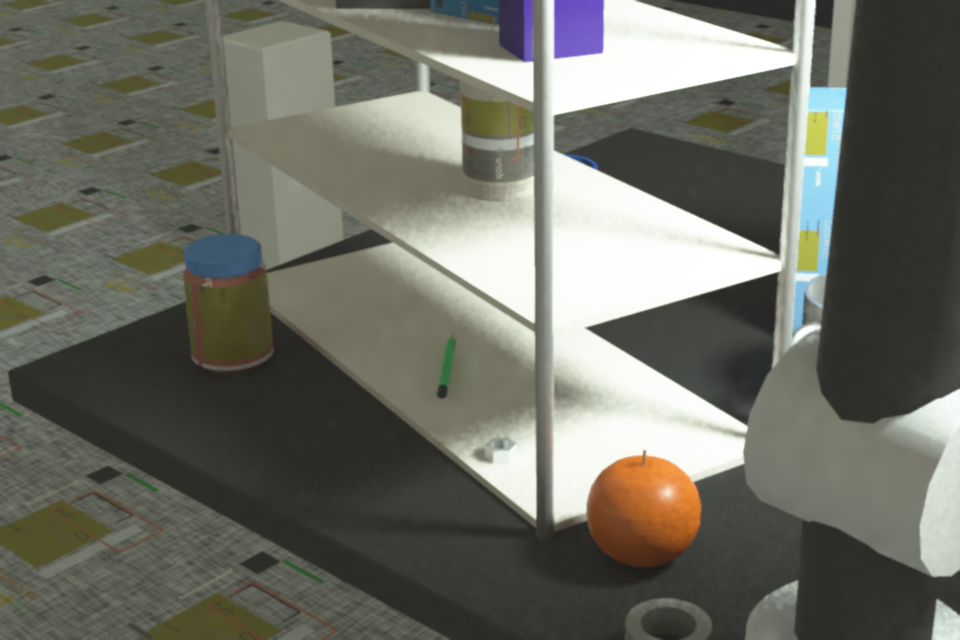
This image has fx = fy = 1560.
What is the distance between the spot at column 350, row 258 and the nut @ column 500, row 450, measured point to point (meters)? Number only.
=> 0.40
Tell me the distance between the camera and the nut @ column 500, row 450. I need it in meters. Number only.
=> 1.08
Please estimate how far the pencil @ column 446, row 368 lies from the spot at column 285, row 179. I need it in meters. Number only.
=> 1.49
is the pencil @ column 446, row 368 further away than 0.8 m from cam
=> Yes.
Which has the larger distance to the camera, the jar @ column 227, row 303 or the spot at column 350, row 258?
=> spot at column 350, row 258
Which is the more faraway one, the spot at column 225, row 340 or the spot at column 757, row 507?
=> spot at column 225, row 340
